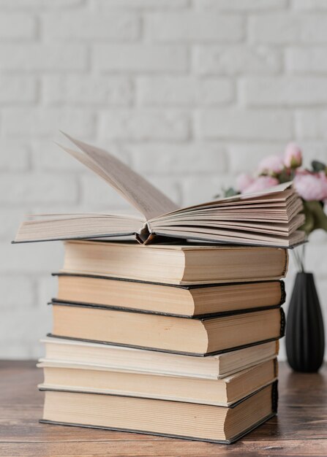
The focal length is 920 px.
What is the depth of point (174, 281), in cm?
82.6
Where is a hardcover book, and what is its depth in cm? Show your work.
Pixel: (158, 383)
Edges: (44, 379), (270, 383)
Span in the image = sqrt((270 - 44)**2 + (383 - 379)**2) = 226 px
Real span ~ 21.2 cm
Distance from the camera = focal length * real span / span in the image = 920 * 21.2 / 226 = 86.3 cm
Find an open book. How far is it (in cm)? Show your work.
Pixel: (168, 218)
Edges: (25, 220), (302, 220)
Span in the image = 302 - 25 = 277 px
Real span ~ 25.4 cm
Distance from the camera = focal length * real span / span in the image = 920 * 25.4 / 277 = 84.4 cm
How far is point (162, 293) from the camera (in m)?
0.84
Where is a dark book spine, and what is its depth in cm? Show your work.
Pixel: (274, 396)
Edges: (274, 412), (276, 380)
Span in the image = sqrt((276 - 274)**2 + (412 - 380)**2) = 32 px
Real span ~ 3.2 cm
Distance from the camera = focal length * real span / span in the image = 920 * 3.2 / 32 = 92.0 cm
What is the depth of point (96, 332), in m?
0.87
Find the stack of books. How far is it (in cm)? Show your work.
Pixel: (167, 310)
Edges: (118, 428), (215, 201)
Span in the image = sqrt((215 - 118)**2 + (428 - 201)**2) = 247 px
Real span ~ 23.0 cm
Distance from the camera = focal length * real span / span in the image = 920 * 23.0 / 247 = 85.7 cm
